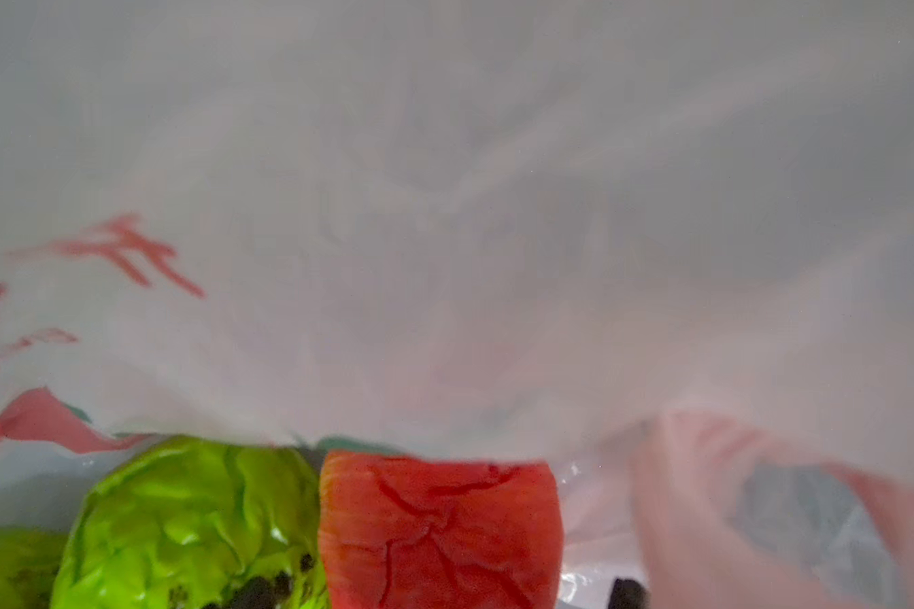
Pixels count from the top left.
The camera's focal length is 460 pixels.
Where's the green bumpy ball at (187, 550) relative to the claw, left or right? Write "can't see it" for anything that's not in the picture. Left
